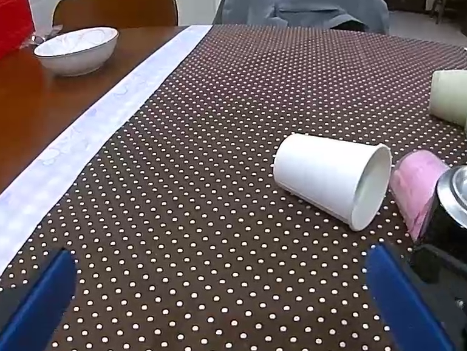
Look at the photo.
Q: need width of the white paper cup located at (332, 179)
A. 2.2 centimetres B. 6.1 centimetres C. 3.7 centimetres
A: B
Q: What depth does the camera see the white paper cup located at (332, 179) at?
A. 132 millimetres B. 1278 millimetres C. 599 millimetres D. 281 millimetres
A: D
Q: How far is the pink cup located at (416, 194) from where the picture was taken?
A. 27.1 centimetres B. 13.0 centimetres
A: A
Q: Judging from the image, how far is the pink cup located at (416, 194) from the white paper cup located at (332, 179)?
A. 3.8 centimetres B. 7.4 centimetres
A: B
